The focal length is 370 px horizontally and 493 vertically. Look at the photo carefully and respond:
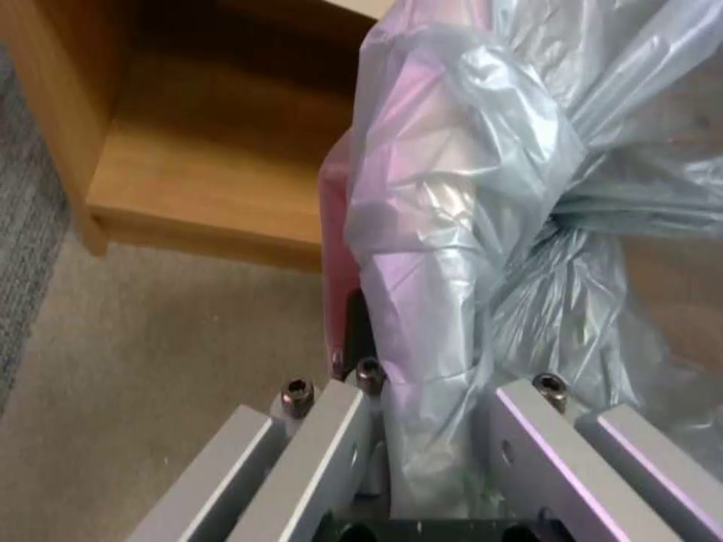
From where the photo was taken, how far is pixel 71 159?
330 mm

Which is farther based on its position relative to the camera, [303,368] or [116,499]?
[303,368]

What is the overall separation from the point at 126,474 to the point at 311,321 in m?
0.220

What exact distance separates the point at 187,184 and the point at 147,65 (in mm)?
144

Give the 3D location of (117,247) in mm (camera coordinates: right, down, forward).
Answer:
(-279, -20, 423)

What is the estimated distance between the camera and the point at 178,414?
38.0cm

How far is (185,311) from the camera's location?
42.2 cm

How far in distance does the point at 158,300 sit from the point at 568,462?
438 mm

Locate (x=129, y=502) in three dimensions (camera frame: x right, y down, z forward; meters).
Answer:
(-0.213, 0.160, 0.339)

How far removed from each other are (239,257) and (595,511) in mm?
441

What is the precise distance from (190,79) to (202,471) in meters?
0.482

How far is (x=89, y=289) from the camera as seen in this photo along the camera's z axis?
398mm

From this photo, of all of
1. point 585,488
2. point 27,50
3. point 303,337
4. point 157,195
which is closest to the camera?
point 585,488

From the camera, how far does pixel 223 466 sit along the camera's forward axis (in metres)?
0.073

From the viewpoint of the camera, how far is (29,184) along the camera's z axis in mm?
422

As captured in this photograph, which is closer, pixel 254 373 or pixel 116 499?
pixel 116 499

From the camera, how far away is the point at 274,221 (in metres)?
0.422

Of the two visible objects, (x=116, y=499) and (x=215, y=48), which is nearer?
(x=116, y=499)

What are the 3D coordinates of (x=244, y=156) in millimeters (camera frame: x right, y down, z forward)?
(-140, -102, 444)

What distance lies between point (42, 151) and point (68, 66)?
0.640 feet

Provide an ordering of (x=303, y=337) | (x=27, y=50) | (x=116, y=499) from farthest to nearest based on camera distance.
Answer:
(x=303, y=337) > (x=116, y=499) > (x=27, y=50)

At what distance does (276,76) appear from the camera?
51.7cm

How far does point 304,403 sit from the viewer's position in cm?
9.6
